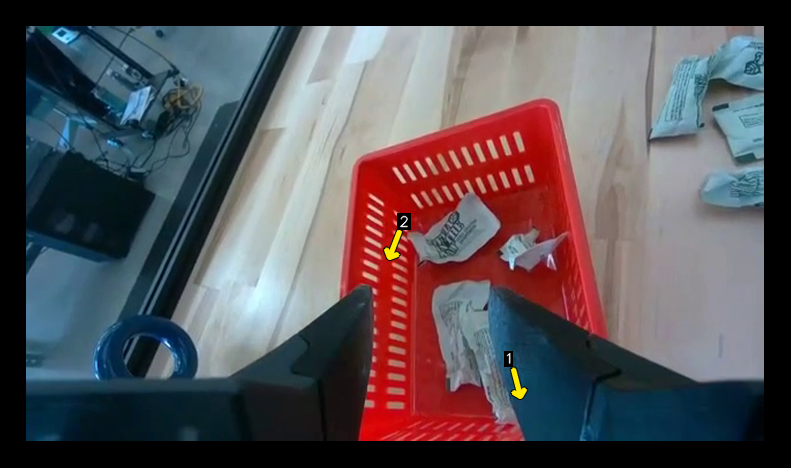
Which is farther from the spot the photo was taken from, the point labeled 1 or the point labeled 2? point labeled 2
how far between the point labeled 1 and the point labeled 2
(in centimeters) 14.2
